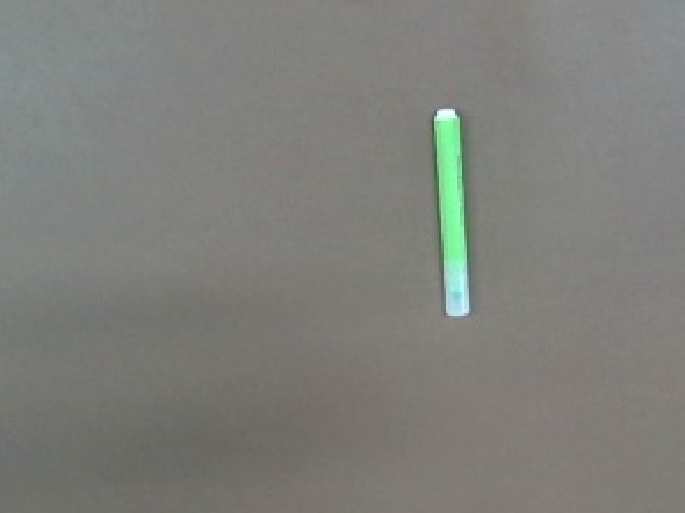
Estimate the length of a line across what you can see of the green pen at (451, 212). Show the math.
Physical size ~ 13.2 cm
Edge pixels: (446, 109), (457, 313)
Size in the image = sqrt((457 - 446)**2 + (313 - 109)**2) = 204 px
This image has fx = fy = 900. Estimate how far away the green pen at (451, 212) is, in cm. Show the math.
Distance = focal length * physical size / size in the image = 900 * 13.2 / 204 = 58.2 cm
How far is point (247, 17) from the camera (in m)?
0.569
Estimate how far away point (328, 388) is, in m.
0.601
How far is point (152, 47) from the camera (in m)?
0.573
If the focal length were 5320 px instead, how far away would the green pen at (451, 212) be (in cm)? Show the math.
Distance = focal length * physical size / size in the image = 5320 * 13.2 / 204 = 344.2 cm
